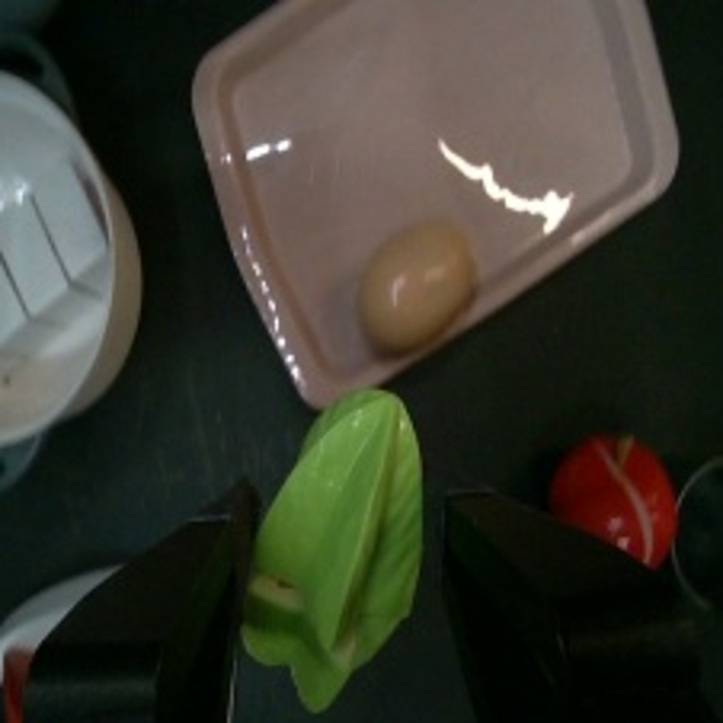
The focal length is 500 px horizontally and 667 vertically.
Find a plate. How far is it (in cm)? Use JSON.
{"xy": [551, 129], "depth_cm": 28.5}
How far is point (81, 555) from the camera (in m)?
0.290
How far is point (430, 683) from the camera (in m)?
0.292
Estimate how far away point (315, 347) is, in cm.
28.7
